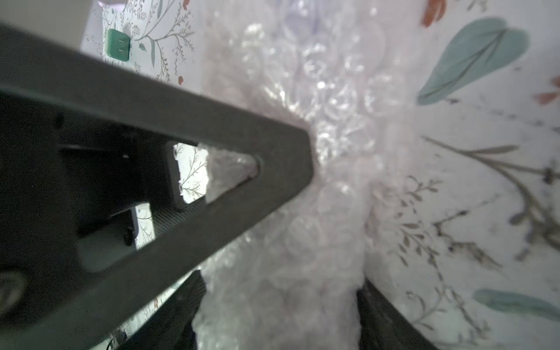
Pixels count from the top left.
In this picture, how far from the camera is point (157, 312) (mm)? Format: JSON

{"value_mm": 69}

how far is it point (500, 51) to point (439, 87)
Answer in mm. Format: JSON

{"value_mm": 18}

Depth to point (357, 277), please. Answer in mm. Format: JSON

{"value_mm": 83}

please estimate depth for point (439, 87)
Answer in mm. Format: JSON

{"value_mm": 76}

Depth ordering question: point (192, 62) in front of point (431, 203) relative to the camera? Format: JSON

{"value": false}

